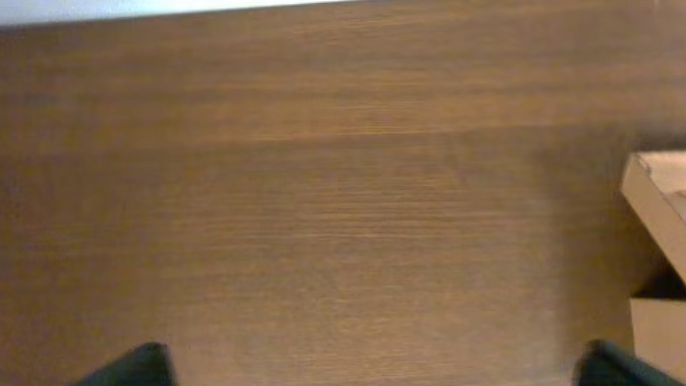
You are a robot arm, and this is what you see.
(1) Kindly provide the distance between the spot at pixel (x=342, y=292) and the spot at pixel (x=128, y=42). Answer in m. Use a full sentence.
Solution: The segment joining the spot at pixel (x=342, y=292) and the spot at pixel (x=128, y=42) has a length of 0.347 metres.
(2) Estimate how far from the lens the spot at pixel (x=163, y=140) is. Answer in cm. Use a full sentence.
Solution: Relative to the camera, the spot at pixel (x=163, y=140) sits at a depth of 47.4 centimetres.
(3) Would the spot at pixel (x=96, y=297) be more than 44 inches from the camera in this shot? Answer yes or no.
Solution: no
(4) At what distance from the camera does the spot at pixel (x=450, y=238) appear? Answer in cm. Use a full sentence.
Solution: The distance from the camera to the spot at pixel (x=450, y=238) is 42.0 centimetres.
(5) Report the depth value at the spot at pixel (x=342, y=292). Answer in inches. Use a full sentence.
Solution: The spot at pixel (x=342, y=292) lies at roughly 16.6 inches from the camera.
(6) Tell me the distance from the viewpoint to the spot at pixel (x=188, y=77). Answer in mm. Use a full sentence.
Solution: From the viewpoint of this photo, the spot at pixel (x=188, y=77) is 484 millimetres away.
